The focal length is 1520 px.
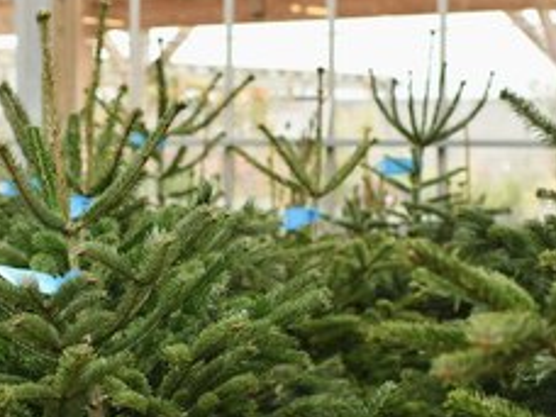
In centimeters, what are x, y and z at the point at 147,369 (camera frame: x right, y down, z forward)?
(-33, 41, 382)

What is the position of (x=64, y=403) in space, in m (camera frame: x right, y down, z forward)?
(-0.49, 0.45, 3.46)

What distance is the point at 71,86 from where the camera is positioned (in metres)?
12.9

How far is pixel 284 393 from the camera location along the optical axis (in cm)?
453

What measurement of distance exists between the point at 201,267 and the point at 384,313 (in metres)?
2.60

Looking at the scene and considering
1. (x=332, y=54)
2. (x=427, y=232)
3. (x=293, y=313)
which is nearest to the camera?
(x=293, y=313)

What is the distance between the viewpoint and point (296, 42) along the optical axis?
12.1 m

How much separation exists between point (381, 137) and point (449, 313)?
518 centimetres

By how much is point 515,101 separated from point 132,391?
122 inches

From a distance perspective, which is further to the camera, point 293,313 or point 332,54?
point 332,54

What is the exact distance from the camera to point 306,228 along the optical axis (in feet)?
24.9

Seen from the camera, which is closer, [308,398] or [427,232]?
[308,398]

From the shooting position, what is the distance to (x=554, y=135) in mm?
5989

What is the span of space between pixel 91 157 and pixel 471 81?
7.43 meters

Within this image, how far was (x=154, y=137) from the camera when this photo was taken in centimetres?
395

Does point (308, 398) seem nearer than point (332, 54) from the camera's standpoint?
Yes

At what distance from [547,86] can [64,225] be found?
7472 mm

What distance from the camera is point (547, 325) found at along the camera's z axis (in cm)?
205

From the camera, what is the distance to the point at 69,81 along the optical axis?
42.2 feet

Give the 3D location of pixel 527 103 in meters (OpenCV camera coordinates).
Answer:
(1.02, -0.42, 6.29)

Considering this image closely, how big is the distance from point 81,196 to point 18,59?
9502 millimetres

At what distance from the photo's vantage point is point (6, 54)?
13457mm

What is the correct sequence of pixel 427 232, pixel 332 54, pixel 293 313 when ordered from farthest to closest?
pixel 332 54 → pixel 427 232 → pixel 293 313
